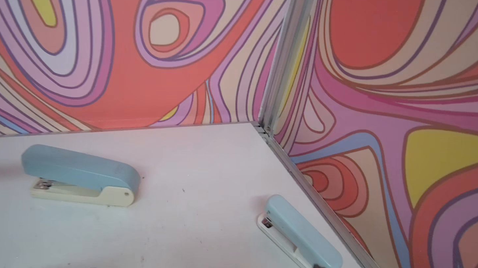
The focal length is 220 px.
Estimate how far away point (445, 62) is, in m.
0.247
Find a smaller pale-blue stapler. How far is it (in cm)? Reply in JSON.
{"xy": [301, 234], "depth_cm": 26.6}
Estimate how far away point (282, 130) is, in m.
0.552
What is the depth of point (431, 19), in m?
0.256
